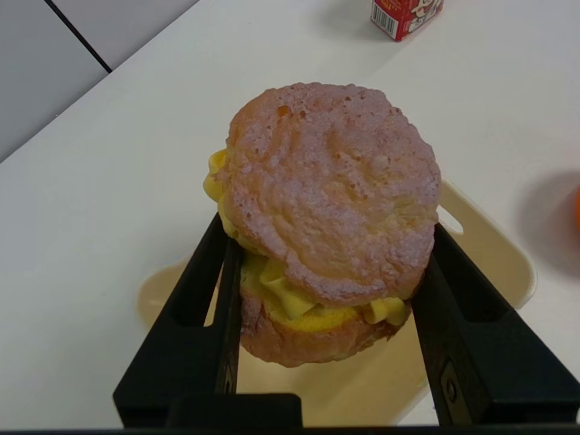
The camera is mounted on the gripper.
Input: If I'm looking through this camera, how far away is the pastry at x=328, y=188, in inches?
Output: About 3.8in from the camera.
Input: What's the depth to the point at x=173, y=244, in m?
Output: Roughly 0.280m from the viewpoint.
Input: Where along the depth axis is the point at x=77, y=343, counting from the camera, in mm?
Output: Roughly 267mm.
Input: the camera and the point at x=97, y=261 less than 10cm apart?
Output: No
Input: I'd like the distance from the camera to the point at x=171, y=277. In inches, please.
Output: Approximately 10.8in.
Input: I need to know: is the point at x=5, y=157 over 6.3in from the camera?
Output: Yes
